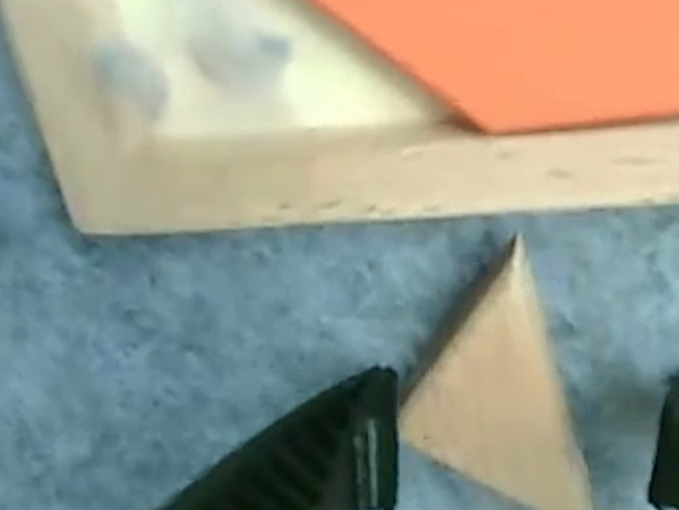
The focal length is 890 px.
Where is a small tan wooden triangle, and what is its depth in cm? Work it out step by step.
Position in the image: (500, 412)
Opposite edges: (400, 430), (561, 385)
Apparent size = √((561 − 400)² + (430 − 385)²) = 167 px
Physical size ≈ 2.3 cm
Distance from the camera = focal length × physical size / apparent size = 890 × 2.3 / 167 = 12.3 cm
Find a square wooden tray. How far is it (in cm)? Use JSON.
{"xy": [589, 168], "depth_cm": 10.0}
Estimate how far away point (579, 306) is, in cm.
11.8
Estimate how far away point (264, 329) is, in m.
0.125
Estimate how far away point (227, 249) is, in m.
0.119
